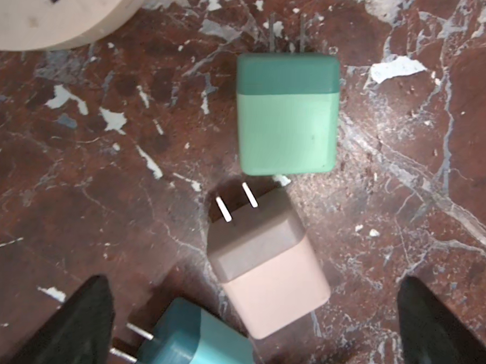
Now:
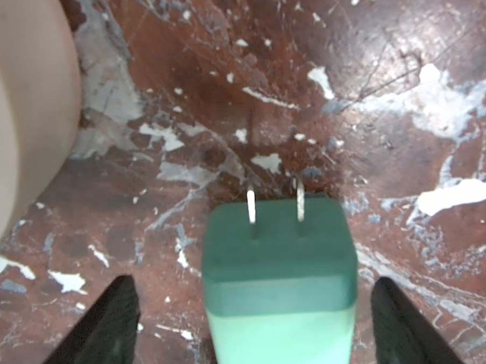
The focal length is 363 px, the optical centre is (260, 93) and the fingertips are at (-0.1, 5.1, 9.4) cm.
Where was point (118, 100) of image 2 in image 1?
out of view
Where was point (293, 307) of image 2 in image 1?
[300, 91]
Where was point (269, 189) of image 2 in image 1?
[273, 49]
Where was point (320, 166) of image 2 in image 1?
[308, 34]
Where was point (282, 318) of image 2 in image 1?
[292, 98]
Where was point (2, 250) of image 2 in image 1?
[69, 83]
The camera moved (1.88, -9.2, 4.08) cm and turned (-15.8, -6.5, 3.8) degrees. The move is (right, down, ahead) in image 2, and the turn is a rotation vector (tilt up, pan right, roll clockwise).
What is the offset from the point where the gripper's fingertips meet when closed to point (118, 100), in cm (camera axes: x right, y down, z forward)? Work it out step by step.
In image 1: out of view, so can't triangulate
Estimated depth ≈ 10.0 cm
Right of the camera = (x − centre x) × depth / focal length = (118 − 260) × 10.0 / 363 = -3.9 cm
Down from the camera = (y − centre y) × depth / focal length = (100 − 93) × 10.0 / 363 = 0.2 cm
From the fingertips = (right, down, depth) − fingertips = (-3.9, 0.2, 10.0) − (-0.1, 5.1, 9.4) = (-3.8, -4.9, 0.6) cm
Between the fingers? no
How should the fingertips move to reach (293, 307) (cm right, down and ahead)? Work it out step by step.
In image 1: (300, 91)
Lens distortion: small
Without the rotation = (300, 91) rotated by (15.8, 6.5, -3.8) degrees = (342, -17)
Shift in y = -17 − 307 = -324 px
Pixels from centre = -17 − 93 = -110 px
Depth = (focal length × move down − pixels from centre × move ahead) / shift = (363 × (-9.2) − (-110) × 4.08) / (-324) = (-3339.6 − (-448.8)) / (-324) = -2890.8 / (-324) = 8.9 cm
Right of the camera ≈ 0.8 cm
Down from the camera ≈ 4.9 cm
From the fingertips = (right, down, depth) − fingertips = (0.8, 4.9, 8.9) − (-0.1, 5.1, 9.4) = (0.9, -0.2, -0.5) cm
Between the fingers? yes
